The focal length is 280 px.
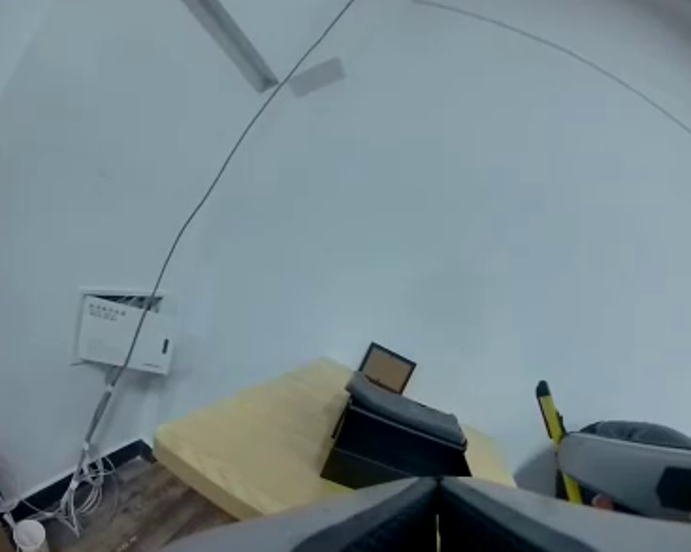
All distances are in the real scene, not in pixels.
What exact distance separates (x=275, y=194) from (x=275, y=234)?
5.39 inches

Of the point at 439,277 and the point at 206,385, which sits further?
the point at 206,385

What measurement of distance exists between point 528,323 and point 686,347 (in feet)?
2.121

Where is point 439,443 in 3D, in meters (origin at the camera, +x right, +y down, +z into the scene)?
(0.157, 0.301, 0.432)

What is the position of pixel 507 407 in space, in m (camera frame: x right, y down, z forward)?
(0.473, 0.392, 0.691)

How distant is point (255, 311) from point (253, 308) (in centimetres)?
1.4

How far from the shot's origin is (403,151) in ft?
2.911

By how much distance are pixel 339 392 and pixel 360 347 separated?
21.3cm

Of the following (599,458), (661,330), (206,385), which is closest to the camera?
(599,458)

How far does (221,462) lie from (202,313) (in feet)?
2.661

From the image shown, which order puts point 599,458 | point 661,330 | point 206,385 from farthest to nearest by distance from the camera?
1. point 206,385
2. point 661,330
3. point 599,458

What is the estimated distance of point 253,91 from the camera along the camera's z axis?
37.14 inches

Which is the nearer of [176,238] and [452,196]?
[452,196]

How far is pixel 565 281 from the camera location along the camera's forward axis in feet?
2.245

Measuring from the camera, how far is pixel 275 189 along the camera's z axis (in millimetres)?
1001

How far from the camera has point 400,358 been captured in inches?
31.61

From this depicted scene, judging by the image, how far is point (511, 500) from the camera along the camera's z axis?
61mm

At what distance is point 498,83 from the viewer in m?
0.828

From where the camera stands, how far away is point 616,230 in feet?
2.124

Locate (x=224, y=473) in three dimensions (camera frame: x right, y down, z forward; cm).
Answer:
(-16.2, 22.8, 30.0)

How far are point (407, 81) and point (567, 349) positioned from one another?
1.045 m

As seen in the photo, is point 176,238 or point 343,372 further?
point 176,238

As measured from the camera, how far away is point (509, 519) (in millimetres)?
51
